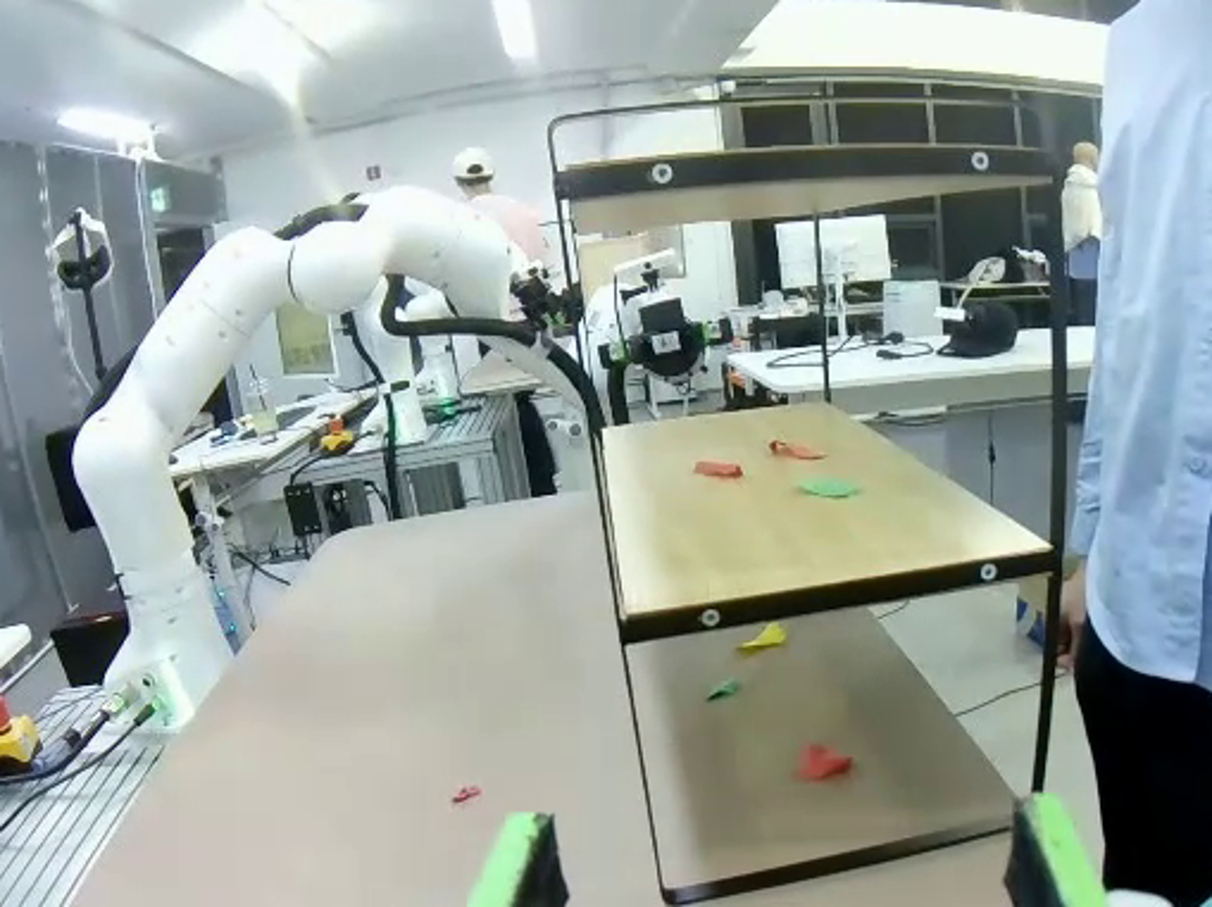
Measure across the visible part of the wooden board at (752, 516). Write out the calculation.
True span ~ 20.0 cm
Endpoints: (612, 535), (964, 489)
Span in pixels = sqrt((964 - 612)**2 + (535 - 489)**2) = 355 px
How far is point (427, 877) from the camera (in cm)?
44.1
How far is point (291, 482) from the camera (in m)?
2.25
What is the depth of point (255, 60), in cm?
352.9
